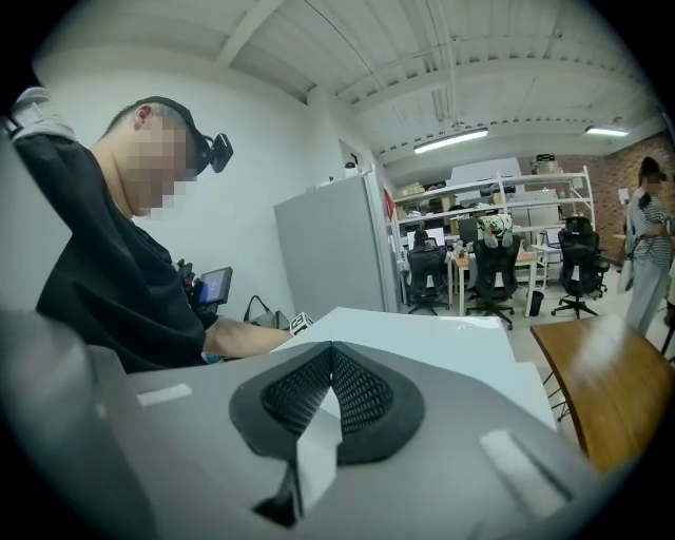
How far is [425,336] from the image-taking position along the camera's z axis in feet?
0.90

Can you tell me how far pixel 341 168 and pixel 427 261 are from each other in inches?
54.65

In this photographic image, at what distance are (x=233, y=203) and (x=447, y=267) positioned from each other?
260.3cm

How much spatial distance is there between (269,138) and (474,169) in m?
4.15

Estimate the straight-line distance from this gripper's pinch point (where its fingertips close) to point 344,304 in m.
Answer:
0.65

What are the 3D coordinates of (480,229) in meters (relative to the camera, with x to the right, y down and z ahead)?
(1.449, -0.366, 1.274)

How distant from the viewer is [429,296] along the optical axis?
201.0 centimetres

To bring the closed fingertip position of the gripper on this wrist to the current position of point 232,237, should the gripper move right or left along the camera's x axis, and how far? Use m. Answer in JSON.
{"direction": "left", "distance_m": 0.528}

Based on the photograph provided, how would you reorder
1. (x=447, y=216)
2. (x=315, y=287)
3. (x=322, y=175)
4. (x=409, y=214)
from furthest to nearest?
(x=409, y=214)
(x=447, y=216)
(x=322, y=175)
(x=315, y=287)

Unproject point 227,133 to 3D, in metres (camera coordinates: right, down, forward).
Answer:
(-0.641, -0.777, 0.667)

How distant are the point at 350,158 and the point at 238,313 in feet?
4.95

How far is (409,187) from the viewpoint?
2.56m

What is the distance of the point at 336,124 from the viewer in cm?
119.0

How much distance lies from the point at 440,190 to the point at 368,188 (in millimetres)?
2504

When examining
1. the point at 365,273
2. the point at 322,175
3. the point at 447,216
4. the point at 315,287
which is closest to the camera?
the point at 365,273

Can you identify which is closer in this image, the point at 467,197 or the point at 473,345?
the point at 473,345

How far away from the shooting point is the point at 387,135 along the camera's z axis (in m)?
2.18

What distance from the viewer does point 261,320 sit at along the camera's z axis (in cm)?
74.7

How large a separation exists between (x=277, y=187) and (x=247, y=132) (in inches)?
16.94

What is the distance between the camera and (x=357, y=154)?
56.98 inches

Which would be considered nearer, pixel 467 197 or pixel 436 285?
pixel 436 285

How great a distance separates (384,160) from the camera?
284.9 cm

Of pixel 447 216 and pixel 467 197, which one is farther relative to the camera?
pixel 467 197

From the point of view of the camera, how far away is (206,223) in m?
0.63

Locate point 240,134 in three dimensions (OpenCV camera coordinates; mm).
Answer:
(-593, -816, 739)

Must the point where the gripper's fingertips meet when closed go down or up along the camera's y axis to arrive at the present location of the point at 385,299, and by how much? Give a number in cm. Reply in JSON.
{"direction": "down", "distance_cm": 8.7}

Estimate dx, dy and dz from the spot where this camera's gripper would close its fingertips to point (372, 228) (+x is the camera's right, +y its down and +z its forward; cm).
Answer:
(15.3, -20.4, 52.1)
